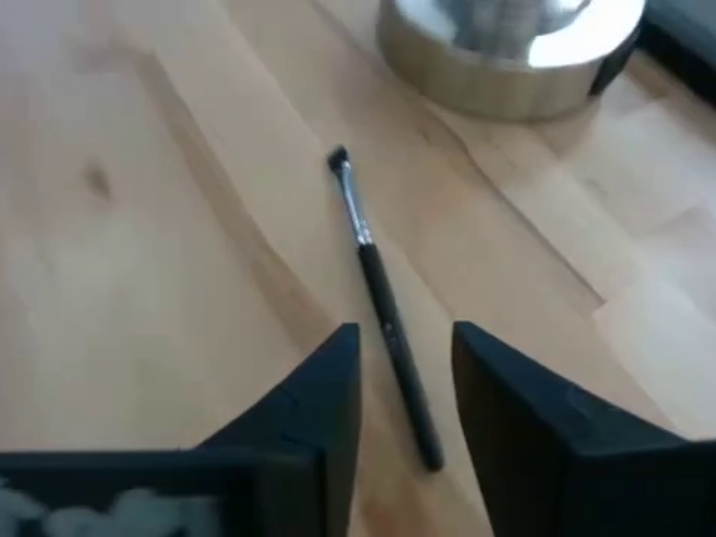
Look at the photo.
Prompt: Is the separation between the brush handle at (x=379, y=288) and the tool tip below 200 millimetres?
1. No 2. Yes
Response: 2

